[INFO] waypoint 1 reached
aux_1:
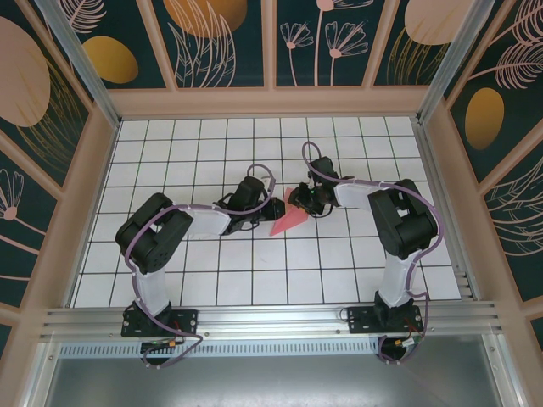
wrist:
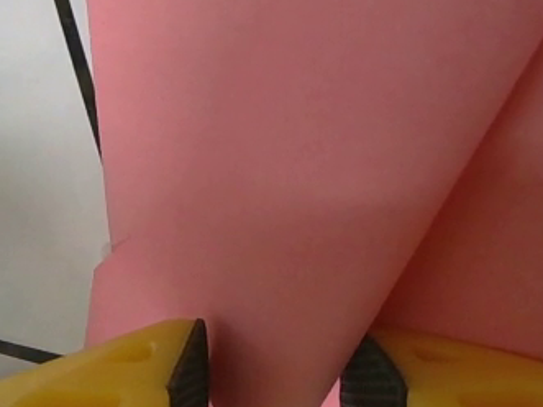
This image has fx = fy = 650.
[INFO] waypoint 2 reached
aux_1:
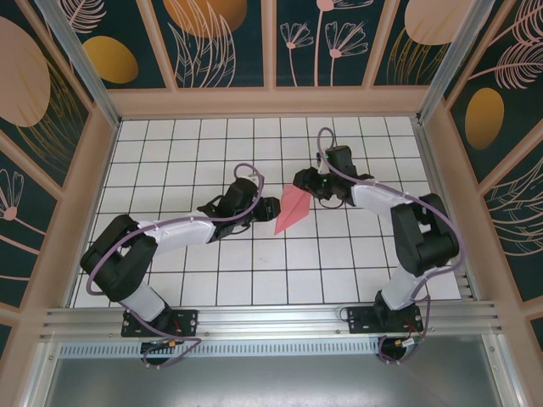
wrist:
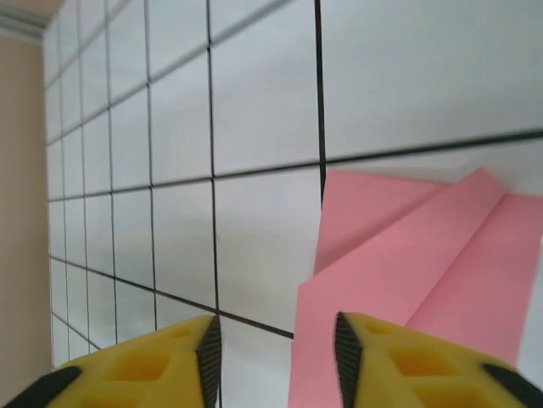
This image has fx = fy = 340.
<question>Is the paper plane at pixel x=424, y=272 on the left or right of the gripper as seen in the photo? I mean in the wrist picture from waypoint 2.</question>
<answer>In the photo, the paper plane at pixel x=424, y=272 is found to the right of the gripper.</answer>
